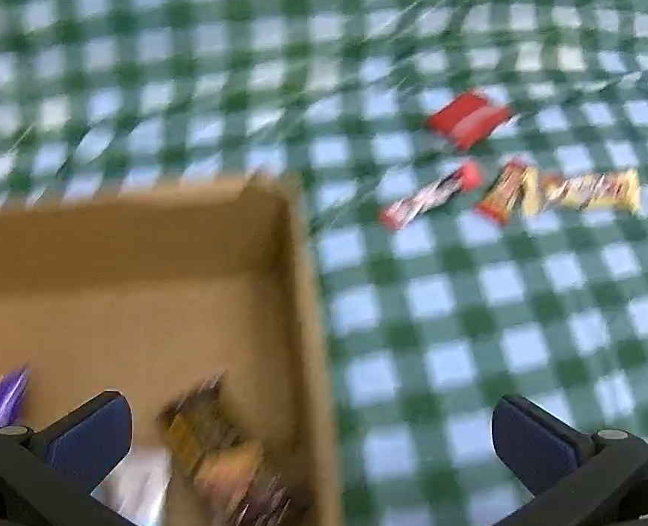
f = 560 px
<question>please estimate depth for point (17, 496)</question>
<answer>Roughly 7.0 cm from the viewpoint.</answer>
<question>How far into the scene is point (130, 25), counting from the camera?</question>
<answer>That's 52.1 cm.</answer>
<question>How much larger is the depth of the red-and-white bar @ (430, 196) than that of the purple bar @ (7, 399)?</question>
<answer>The red-and-white bar @ (430, 196) is farther by 15.5 cm.</answer>
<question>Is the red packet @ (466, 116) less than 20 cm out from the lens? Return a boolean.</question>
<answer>False</answer>
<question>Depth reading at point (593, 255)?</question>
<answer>That's 44.1 cm.</answer>
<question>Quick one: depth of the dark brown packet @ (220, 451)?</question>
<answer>Looks like 30.6 cm.</answer>
